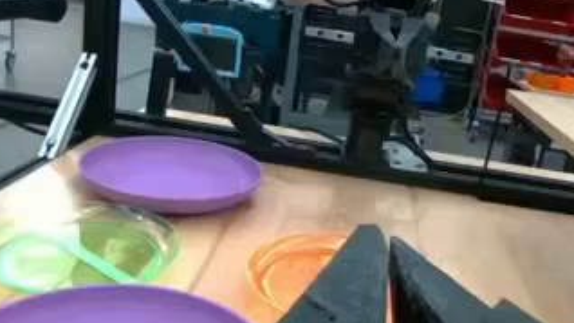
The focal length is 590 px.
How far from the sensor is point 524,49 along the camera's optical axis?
3.836 metres

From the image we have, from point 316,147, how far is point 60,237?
1.248 ft

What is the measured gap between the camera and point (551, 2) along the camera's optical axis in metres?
3.835

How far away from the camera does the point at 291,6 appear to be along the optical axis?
2702mm

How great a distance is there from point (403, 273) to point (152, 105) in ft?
2.680

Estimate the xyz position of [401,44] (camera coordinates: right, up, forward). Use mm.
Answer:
(110, 113, 555)

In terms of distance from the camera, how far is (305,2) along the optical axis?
266.8 centimetres

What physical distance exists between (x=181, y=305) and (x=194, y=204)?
17.6 centimetres

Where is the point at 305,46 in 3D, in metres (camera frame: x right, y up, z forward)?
(0.095, 0.568, 2.865)

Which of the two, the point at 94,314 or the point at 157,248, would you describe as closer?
the point at 94,314

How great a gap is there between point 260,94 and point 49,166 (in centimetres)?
256.0

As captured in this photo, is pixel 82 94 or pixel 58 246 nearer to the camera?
pixel 58 246

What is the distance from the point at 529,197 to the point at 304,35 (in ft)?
7.034

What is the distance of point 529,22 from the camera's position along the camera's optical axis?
3.791 meters

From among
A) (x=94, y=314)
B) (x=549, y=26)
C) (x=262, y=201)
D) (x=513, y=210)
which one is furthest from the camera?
(x=549, y=26)

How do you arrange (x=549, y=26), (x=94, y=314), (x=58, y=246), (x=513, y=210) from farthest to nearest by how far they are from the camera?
(x=549, y=26)
(x=513, y=210)
(x=58, y=246)
(x=94, y=314)

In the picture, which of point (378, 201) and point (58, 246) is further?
point (378, 201)

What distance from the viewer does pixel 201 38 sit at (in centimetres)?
263.6

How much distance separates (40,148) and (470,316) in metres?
0.683

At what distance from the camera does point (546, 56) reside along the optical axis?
3779mm

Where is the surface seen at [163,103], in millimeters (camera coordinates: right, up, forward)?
(-180, 85, 866)

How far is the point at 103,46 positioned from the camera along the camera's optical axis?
2.423 ft

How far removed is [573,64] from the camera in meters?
3.518
